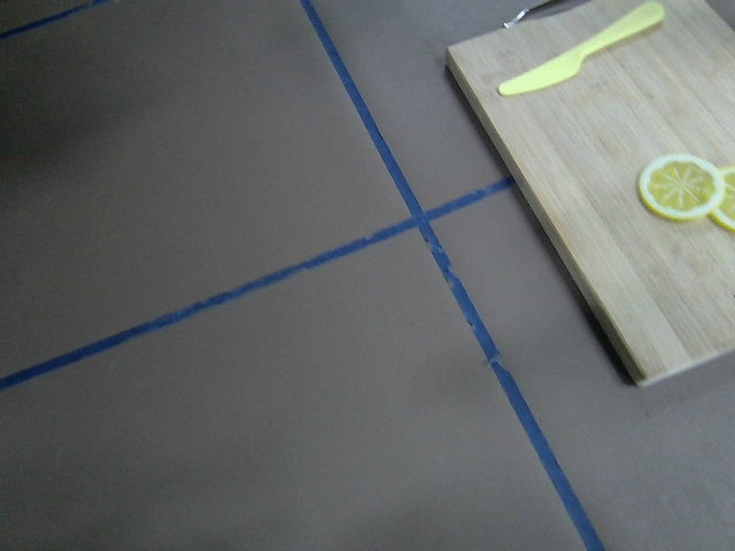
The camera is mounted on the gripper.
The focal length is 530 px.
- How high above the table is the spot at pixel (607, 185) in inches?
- 0.6 in
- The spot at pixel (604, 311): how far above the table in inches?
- 0.6 in
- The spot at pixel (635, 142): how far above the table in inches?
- 0.7 in
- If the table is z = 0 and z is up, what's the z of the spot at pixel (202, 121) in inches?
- 0.0 in
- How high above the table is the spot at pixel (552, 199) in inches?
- 0.6 in
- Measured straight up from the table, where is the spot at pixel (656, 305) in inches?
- 0.7 in
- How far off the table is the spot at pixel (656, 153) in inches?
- 0.6 in
